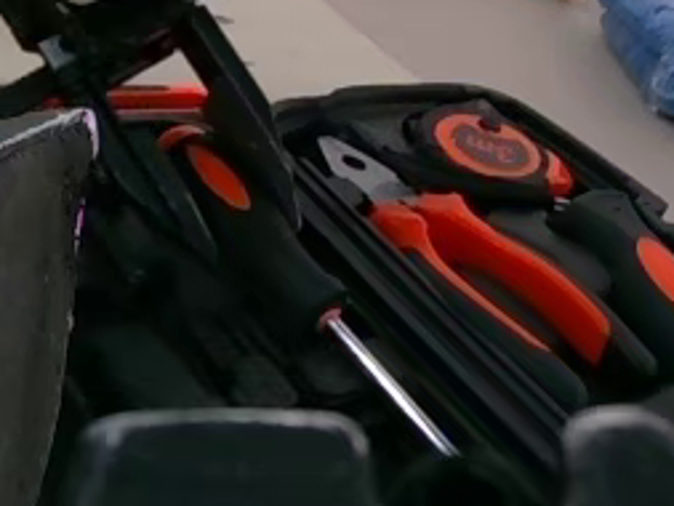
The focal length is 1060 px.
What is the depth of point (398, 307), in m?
0.31
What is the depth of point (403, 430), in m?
0.28
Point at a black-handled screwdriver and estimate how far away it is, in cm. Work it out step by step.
Pixel: (294, 294)
Edge pixels: (273, 324), (329, 276)
Size in the image = sqrt((329 - 273)^2 + (324 - 276)^2) = 74 px
Physical size: about 2.2 cm
Depth = focal length * physical size / size in the image = 1060 * 2.2 / 74 = 31.5 cm
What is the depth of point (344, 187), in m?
0.37
